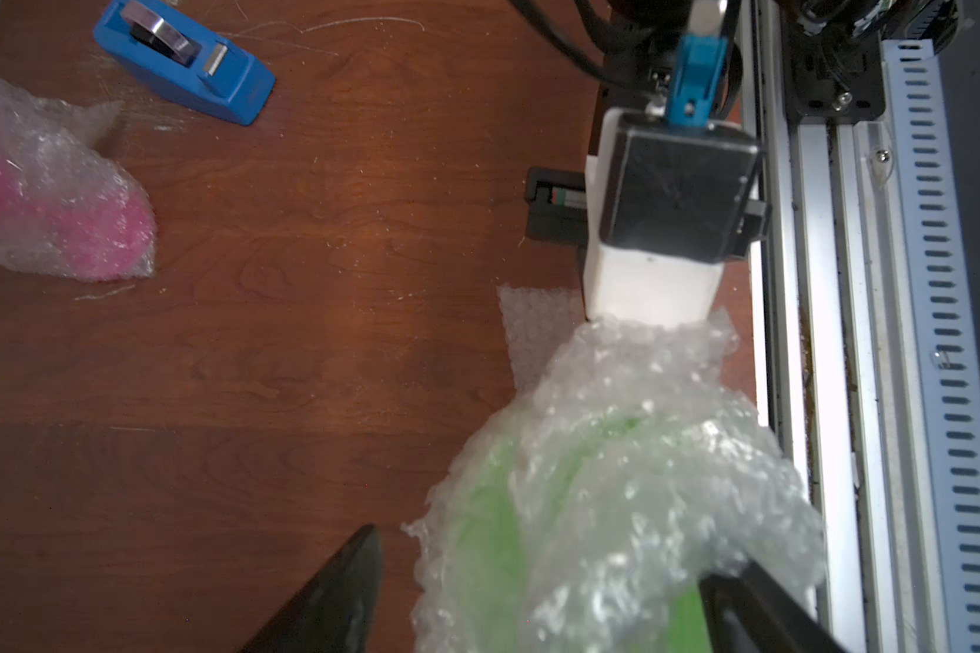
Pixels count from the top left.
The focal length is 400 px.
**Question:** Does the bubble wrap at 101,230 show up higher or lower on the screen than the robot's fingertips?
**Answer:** The bubble wrap at 101,230 is higher in the 2D image.

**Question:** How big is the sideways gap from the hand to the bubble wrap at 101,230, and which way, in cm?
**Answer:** Around 33.9 centimeters to the left.

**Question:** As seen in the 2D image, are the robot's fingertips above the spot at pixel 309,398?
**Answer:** No.

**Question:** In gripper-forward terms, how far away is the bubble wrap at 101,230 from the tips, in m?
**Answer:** 0.235 meters in the pointing direction.

